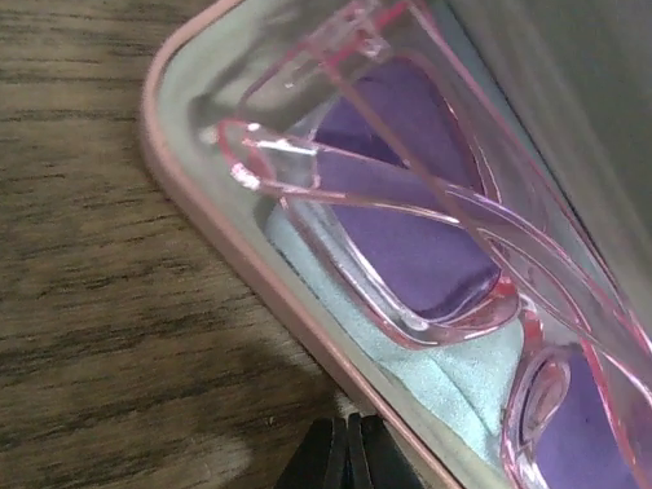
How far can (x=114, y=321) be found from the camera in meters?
0.082

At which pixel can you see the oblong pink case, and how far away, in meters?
(203,206), 0.084 meters

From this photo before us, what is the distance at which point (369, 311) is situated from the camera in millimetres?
99

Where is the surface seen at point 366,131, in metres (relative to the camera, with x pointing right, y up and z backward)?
(0.008, 0.023, -0.103)

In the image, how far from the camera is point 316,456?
74 mm

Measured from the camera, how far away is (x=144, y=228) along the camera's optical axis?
84mm

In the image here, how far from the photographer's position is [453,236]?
0.110m

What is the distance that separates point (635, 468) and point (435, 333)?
72 millimetres

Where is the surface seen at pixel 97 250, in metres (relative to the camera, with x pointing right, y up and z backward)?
(-0.036, -0.001, -0.081)

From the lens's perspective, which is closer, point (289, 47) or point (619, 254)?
point (289, 47)

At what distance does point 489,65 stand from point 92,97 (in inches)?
3.36

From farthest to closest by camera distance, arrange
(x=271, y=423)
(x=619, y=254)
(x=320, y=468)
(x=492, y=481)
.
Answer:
1. (x=619, y=254)
2. (x=492, y=481)
3. (x=271, y=423)
4. (x=320, y=468)

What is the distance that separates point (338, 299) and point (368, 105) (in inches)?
1.56

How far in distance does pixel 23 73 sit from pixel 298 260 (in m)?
0.052

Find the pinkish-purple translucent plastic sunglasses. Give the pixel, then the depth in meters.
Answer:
(443, 245), 0.108 meters

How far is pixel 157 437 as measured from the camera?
0.276 feet

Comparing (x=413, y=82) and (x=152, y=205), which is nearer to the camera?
(x=152, y=205)

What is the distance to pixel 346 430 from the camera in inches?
3.40

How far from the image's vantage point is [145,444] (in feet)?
0.273
